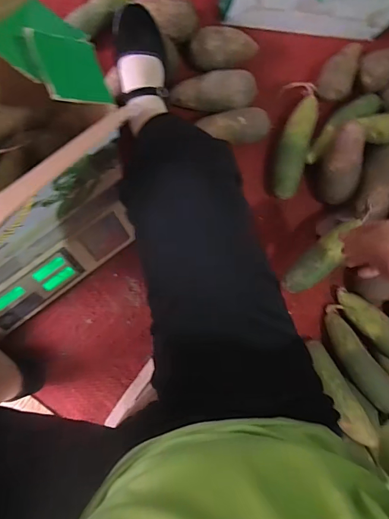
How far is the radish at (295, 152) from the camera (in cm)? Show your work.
Edges: (310, 93), (282, 199)
True size ≈ 21.6 cm
Size in pixels = √((310 - 282)² + (199 - 93)²) = 110 px
Focal length ≈ 370 px
Distance = focal length × true size / size in pixels = 370 × 21.6 / 110 = 72.7 cm
